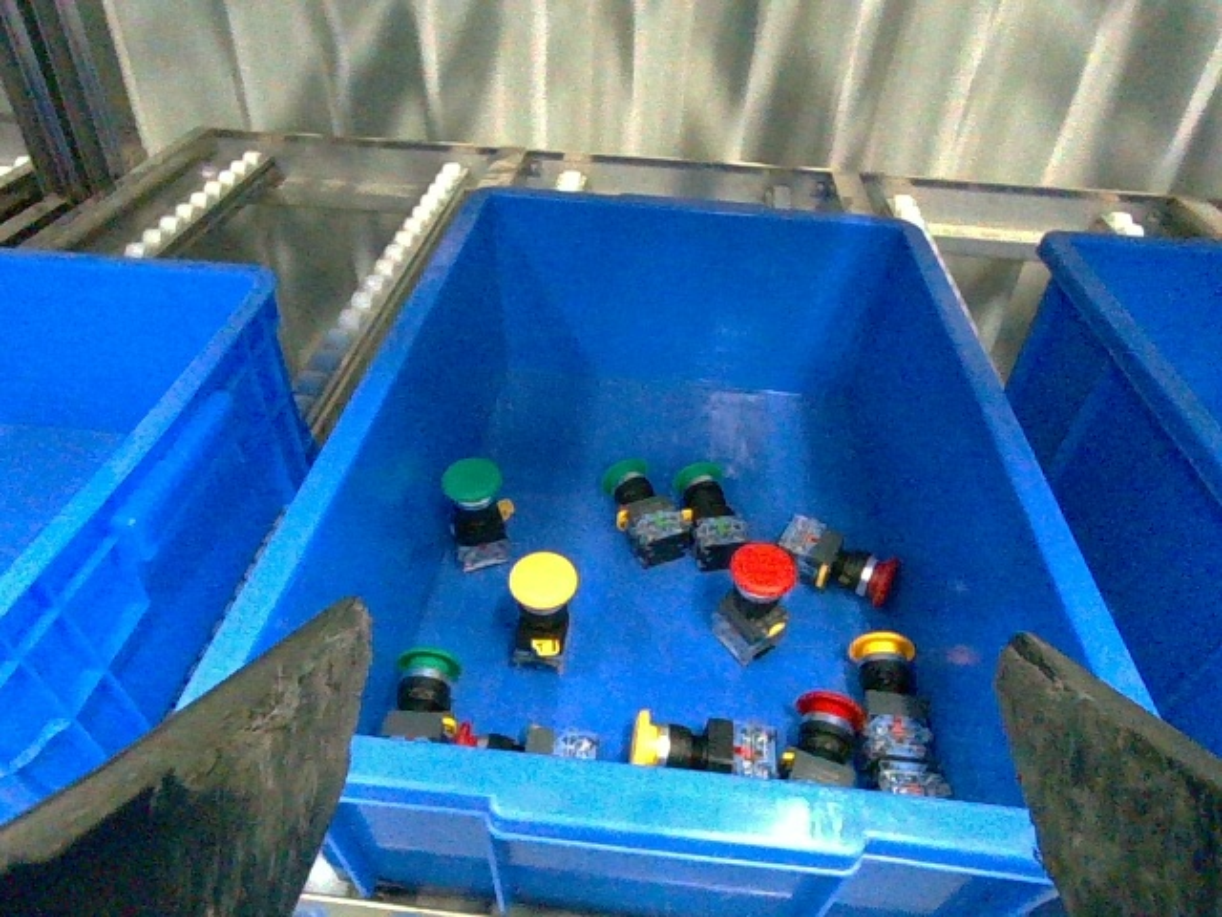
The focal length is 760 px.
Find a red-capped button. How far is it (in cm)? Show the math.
Pixel: (762, 570)
Edge pixels: (730, 573), (797, 573)
Span in pixels = 797 − 730 = 67 px
Physical span ≈ 4.0 cm
Distance = focal length × physical span / span in pixels = 760 × 4.0 / 67 = 45.4 cm
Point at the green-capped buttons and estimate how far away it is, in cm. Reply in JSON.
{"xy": [472, 484], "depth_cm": 51.1}
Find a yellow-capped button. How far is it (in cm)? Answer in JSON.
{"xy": [545, 579], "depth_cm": 45.3}
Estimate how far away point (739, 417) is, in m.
0.699
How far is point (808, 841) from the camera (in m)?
0.244
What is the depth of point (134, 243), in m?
0.892
